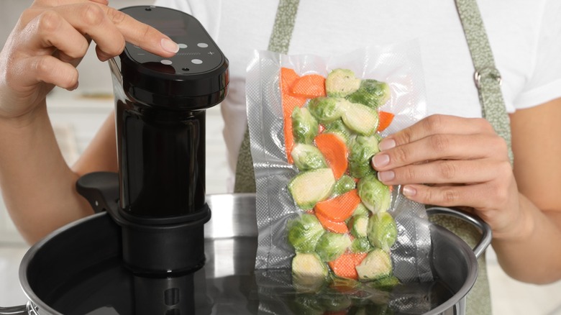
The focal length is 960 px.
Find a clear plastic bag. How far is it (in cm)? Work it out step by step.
Position in the image: (283, 170)
Edge pixels: (324, 56), (401, 280)
Span in pixels = √((401 - 324)² + (280 - 56)²) = 237 px
Physical span ≈ 26.3 cm
Distance from the camera = focal length · physical span / span in pixels = 960 · 26.3 / 237 = 106.5 cm
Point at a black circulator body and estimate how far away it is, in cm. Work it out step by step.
Position in the image: (165, 144)
Edge pixels: (159, 273), (172, 10)
Span in pixels = √((172 - 159)² + (273 - 10)²) = 263 px
Physical span ≈ 27.0 cm
Distance from the camera = focal length · physical span / span in pixels = 960 · 27.0 / 263 = 98.6 cm
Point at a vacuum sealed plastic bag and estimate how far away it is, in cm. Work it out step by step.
Position in the image: (334, 165)
Edge pixels: (324, 57), (345, 283)
Span in pixels = √((345 - 324)² + (283 - 57)²) = 227 px
Physical span ≈ 24.6 cm
Distance from the camera = focal length · physical span / span in pixels = 960 · 24.6 / 227 = 104.0 cm
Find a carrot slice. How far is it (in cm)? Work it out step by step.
Position in the image: (288, 107)
Edge pixels: (288, 67), (289, 162)
Span in pixels = √((289 - 288)² + (162 - 67)²) = 95 px
Physical span ≈ 10.3 cm
Distance from the camera = focal length · physical span / span in pixels = 960 · 10.3 / 95 = 104.1 cm
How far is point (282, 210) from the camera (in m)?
1.066
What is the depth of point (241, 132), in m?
1.339
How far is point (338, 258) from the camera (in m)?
1.030
